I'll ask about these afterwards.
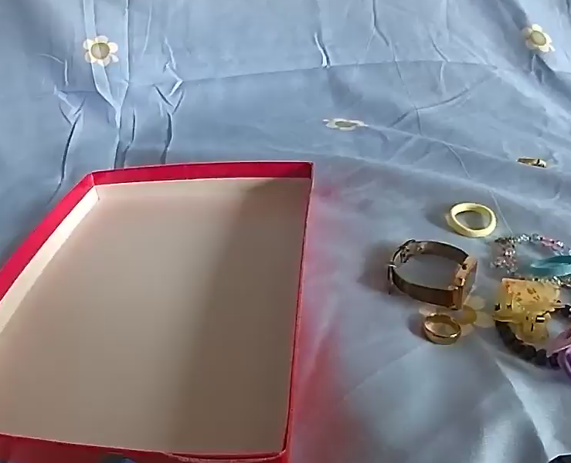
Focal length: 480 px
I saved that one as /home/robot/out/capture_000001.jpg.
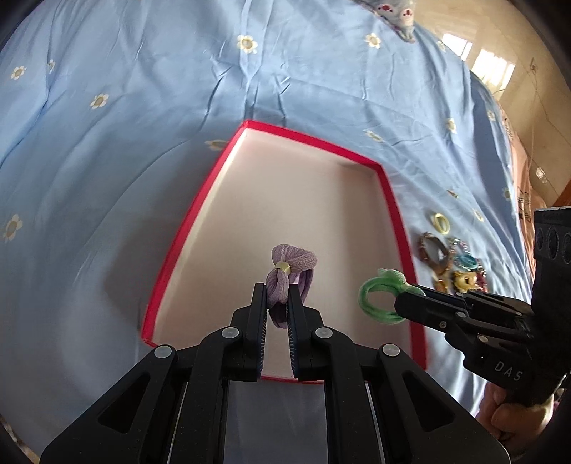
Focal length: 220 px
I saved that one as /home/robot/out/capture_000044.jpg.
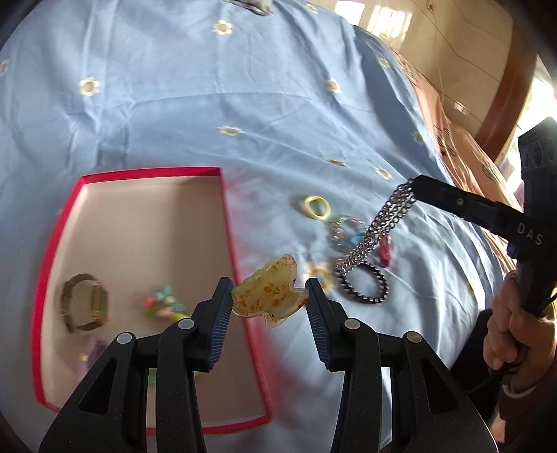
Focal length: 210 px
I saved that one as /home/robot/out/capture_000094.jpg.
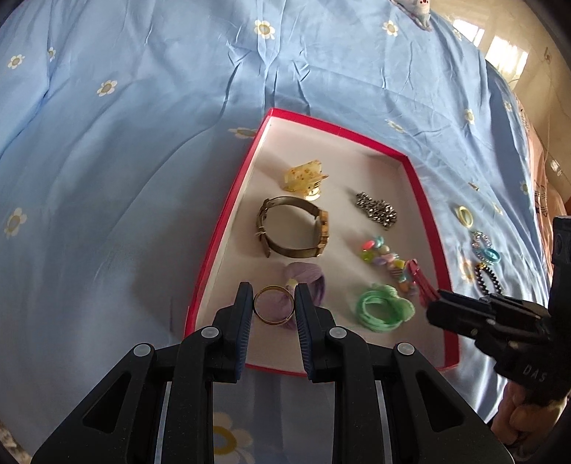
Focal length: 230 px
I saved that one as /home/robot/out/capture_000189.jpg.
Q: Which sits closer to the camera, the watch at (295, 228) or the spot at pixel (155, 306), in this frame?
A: spot at pixel (155, 306)
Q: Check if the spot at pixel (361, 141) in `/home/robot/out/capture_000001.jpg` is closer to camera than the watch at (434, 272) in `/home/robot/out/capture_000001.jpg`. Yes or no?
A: no
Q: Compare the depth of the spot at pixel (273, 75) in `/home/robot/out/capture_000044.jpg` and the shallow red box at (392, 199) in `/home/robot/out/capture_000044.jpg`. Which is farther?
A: spot at pixel (273, 75) in `/home/robot/out/capture_000044.jpg`
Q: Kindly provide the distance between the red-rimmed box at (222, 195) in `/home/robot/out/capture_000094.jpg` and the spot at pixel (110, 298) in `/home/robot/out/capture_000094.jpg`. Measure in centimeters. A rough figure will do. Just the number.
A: 17
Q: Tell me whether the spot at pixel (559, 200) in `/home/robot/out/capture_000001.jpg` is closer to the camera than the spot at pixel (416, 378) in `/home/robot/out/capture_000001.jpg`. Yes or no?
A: no
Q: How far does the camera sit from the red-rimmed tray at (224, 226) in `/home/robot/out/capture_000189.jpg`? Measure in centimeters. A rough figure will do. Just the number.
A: 16
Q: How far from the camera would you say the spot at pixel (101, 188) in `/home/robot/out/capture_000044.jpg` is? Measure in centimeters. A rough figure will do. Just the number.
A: 19
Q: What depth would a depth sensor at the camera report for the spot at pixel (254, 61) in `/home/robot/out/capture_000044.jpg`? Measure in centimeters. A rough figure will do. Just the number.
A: 33
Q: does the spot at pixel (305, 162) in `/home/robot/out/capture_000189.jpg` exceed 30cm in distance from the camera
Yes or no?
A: no
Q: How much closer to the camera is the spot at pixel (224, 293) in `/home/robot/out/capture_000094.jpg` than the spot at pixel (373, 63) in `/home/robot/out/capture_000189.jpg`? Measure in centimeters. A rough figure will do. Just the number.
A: 28
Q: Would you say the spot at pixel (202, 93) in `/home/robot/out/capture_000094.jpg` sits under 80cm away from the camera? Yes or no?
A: yes
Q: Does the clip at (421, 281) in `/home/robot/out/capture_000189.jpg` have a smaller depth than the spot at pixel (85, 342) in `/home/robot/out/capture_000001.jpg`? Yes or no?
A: yes
